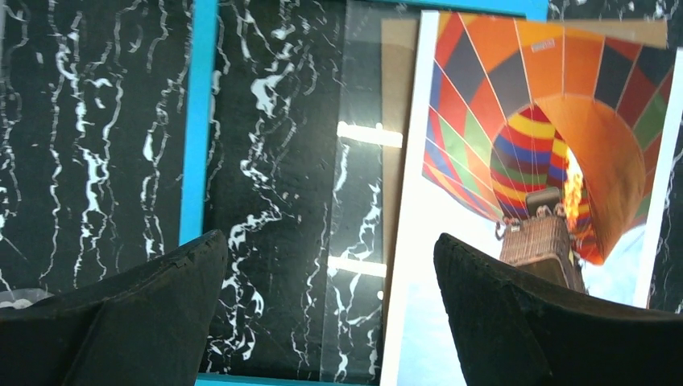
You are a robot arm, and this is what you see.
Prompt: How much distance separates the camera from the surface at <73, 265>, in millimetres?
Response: Somewhere near 358 mm.

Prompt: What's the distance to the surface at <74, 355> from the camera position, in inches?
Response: The camera is 2.5 in from the surface at <74, 355>.

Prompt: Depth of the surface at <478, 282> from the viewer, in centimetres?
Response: Its depth is about 10.3 cm.

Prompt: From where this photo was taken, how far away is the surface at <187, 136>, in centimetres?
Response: Estimated at 33.3 cm.

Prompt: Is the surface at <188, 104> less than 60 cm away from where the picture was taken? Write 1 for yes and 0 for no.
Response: 1

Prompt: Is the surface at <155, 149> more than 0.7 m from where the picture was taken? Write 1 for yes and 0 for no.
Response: 0

